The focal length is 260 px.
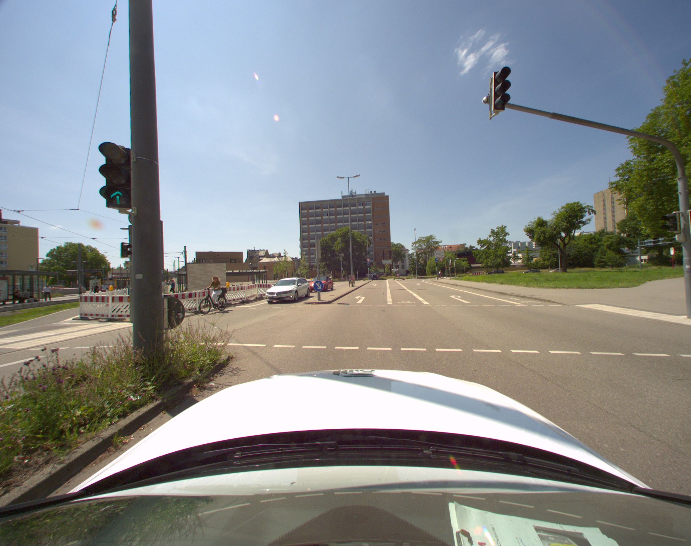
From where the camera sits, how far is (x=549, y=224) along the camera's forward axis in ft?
138

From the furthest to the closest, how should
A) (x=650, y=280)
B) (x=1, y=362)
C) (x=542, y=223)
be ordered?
(x=542, y=223) > (x=650, y=280) > (x=1, y=362)

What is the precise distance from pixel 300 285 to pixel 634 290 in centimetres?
1914

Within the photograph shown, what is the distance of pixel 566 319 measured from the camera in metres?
8.08

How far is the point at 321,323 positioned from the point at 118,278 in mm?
56628

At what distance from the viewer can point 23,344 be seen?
720 centimetres

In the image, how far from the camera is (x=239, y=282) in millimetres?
47766

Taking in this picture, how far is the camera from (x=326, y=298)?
15142 mm

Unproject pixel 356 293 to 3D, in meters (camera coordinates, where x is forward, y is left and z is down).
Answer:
(20.74, -0.51, 1.74)

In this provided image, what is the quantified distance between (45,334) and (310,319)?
8.53 metres

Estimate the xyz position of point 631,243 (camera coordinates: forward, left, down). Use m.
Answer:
(77.70, -84.56, -8.36)

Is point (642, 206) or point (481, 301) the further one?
point (642, 206)

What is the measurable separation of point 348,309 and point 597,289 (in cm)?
1553

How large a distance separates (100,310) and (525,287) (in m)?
26.4

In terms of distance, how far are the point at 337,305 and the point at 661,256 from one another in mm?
106185

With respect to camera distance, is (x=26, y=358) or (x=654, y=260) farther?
(x=654, y=260)

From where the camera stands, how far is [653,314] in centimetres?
842

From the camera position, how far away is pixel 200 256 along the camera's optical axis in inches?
2084

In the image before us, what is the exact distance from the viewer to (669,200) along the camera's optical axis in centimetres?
2237

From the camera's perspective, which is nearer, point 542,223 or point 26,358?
point 26,358

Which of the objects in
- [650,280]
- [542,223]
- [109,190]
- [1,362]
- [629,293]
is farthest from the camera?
[542,223]

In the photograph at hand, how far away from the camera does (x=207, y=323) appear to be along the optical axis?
9.29m

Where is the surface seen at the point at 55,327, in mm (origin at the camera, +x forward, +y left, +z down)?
(9755, 11123, 2082)
